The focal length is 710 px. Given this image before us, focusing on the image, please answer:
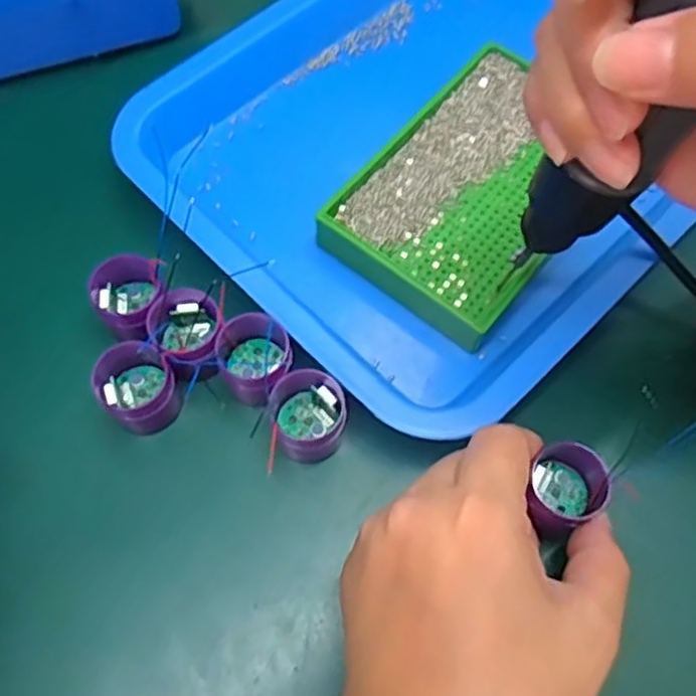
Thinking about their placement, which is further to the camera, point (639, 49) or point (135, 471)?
point (135, 471)

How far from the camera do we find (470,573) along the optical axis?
8.04 inches

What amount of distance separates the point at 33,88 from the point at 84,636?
0.907 ft

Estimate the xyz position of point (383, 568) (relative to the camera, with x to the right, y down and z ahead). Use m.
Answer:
(0.011, 0.069, 0.222)

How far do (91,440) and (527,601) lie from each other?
189mm

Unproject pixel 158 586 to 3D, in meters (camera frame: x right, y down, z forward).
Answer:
(-0.073, 0.092, 0.275)

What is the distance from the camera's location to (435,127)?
0.34 meters

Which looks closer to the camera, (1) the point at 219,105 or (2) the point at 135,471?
(2) the point at 135,471

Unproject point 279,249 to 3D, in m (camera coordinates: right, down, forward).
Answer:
(-0.032, -0.045, 0.327)

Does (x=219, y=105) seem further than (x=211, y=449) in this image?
Yes

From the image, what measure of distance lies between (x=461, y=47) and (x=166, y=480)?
281 mm

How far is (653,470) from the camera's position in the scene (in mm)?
291

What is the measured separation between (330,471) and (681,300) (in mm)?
175

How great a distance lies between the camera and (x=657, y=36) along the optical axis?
15.6 cm

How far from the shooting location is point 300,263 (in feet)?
1.07

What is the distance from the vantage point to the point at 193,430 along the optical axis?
0.990ft

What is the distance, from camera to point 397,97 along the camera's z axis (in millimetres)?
378

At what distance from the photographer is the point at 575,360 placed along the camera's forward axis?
31.4 cm

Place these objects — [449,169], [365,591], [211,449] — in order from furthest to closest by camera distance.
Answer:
[449,169], [211,449], [365,591]

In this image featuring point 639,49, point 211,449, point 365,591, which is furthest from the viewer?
point 211,449

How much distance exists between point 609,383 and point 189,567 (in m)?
0.19

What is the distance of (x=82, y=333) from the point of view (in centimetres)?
32.4

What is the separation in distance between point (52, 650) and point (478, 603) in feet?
0.55
